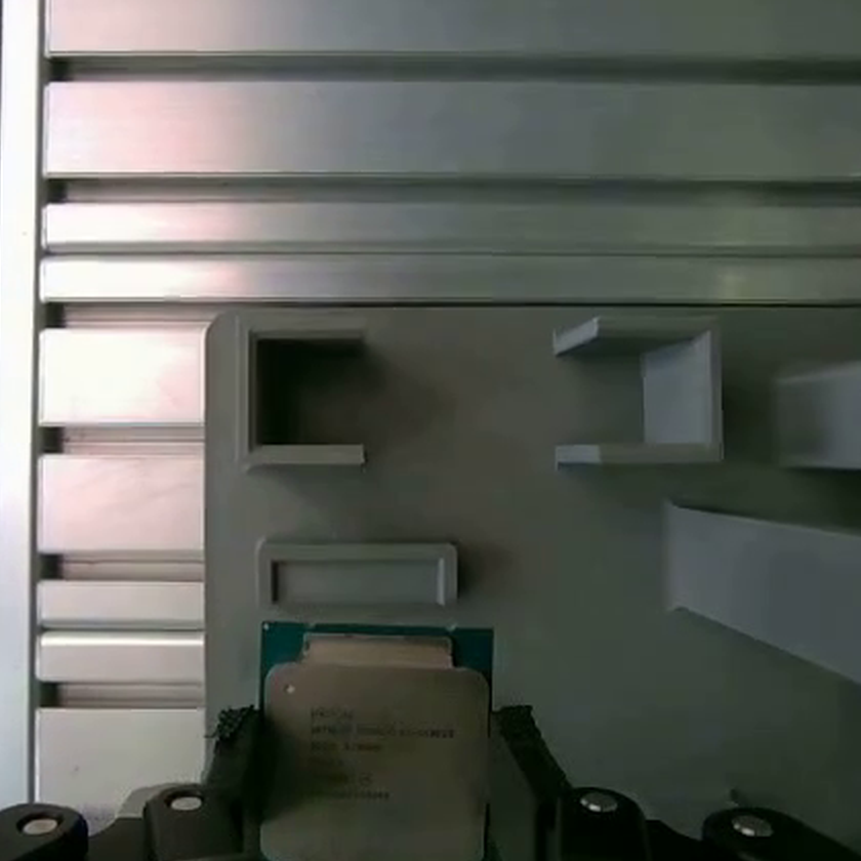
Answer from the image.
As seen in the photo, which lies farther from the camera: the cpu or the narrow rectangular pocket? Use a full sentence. Measured from the camera, the farther of the cpu and the narrow rectangular pocket is the narrow rectangular pocket.
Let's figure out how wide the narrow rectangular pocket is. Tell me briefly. The narrow rectangular pocket is roughly 1.8 cm across.
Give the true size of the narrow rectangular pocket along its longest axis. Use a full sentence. Measured along its longest side, the narrow rectangular pocket is about 5.7 cm.
